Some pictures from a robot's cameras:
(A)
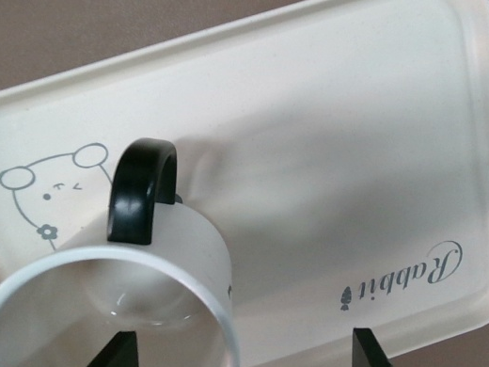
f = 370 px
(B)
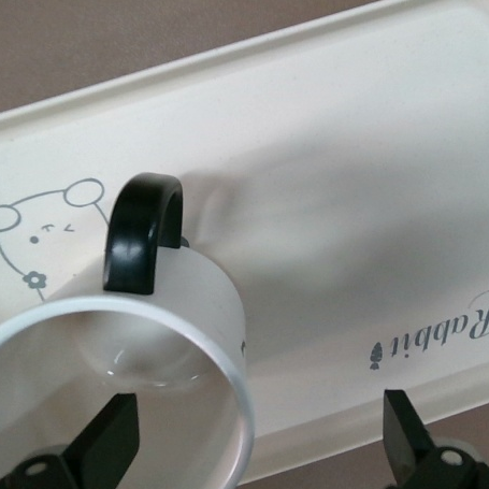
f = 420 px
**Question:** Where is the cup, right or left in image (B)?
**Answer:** left

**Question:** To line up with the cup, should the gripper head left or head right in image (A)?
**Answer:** left

